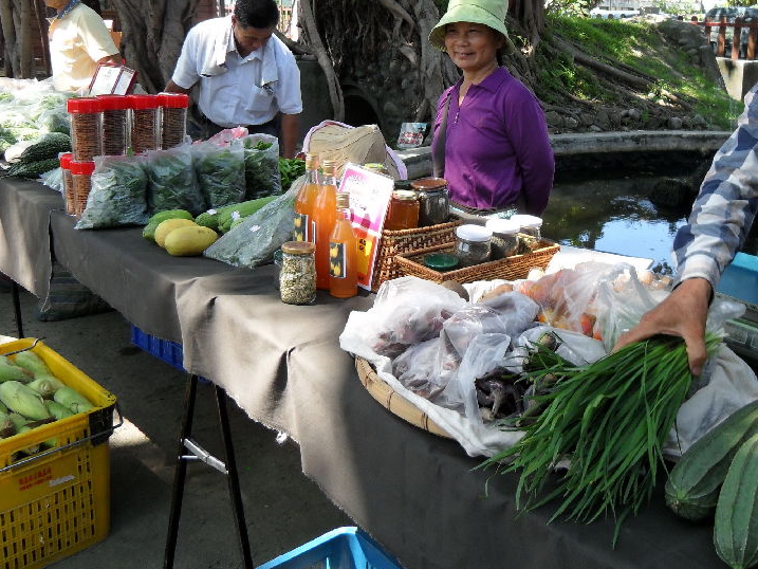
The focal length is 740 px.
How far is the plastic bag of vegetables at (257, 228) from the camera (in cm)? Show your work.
Opposite edges: (205, 255), (297, 188)
True size ≈ 34.8 cm
Size in the image = sqrt((297 - 205)^2 + (255 - 188)^2) = 114 px
Depth = focal length * true size / size in the image = 740 * 34.8 / 114 = 225.9 cm
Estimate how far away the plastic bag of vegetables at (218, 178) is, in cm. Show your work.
Opposite edges: (212, 139), (212, 208)
True size ≈ 25.6 cm
Size in the image = 208 - 139 = 69 px
Depth = focal length * true size / size in the image = 740 * 25.6 / 69 = 274.6 cm
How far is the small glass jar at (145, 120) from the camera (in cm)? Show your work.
Opposite edges: (142, 94), (146, 152)
True size ≈ 21.9 cm
Size in the image = sqrt((146 - 142)^2 + (152 - 94)^2) = 58 px
Depth = focal length * true size / size in the image = 740 * 21.9 / 58 = 279.4 cm
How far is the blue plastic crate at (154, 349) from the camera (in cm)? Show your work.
Opposite edges: (130, 337), (183, 358)
True size ≈ 20.2 cm
Size in the image = sqrt((183 - 130)^2 + (358 - 337)^2) = 57 px
Depth = focal length * true size / size in the image = 740 * 20.2 / 57 = 262.2 cm
